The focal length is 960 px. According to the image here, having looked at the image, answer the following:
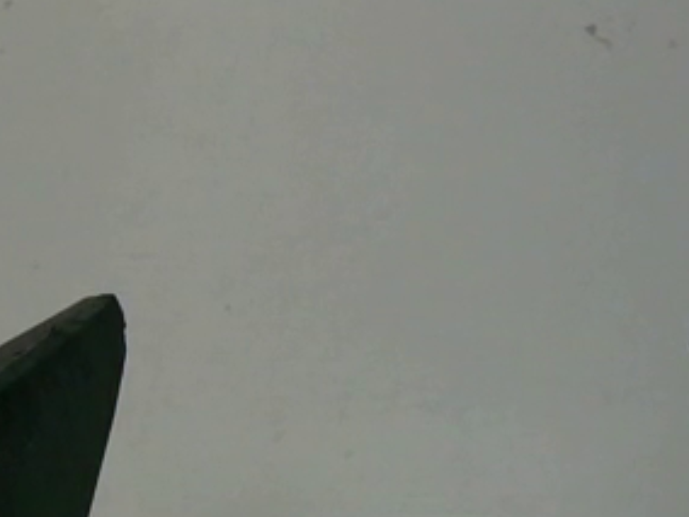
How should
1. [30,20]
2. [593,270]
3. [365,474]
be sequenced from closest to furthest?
[365,474], [593,270], [30,20]

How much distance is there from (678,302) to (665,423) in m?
0.073

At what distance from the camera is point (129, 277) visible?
581 millimetres

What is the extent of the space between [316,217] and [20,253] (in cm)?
18.1

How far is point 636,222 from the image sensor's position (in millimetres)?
567

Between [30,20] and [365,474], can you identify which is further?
[30,20]

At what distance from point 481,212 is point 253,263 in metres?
0.141

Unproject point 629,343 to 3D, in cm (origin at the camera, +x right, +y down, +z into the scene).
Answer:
(16.0, 4.7, 53.0)

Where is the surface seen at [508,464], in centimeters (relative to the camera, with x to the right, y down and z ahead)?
(8.6, 10.7, 50.5)

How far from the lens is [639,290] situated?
1.790 ft

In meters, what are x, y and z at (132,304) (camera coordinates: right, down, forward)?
(-0.123, 0.026, 0.573)

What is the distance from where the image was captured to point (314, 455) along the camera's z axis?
0.519m

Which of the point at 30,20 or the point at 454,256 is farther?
the point at 30,20

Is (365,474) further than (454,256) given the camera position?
No

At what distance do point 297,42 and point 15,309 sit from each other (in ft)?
0.833

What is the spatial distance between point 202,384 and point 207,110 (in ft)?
0.632

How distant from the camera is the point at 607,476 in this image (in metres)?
0.498

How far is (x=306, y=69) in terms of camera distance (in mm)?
647

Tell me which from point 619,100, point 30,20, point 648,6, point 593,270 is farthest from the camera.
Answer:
point 30,20

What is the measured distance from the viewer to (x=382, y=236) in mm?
579

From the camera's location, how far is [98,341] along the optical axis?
141 millimetres

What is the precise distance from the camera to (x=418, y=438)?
517 millimetres

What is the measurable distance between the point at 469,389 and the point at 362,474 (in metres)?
0.073
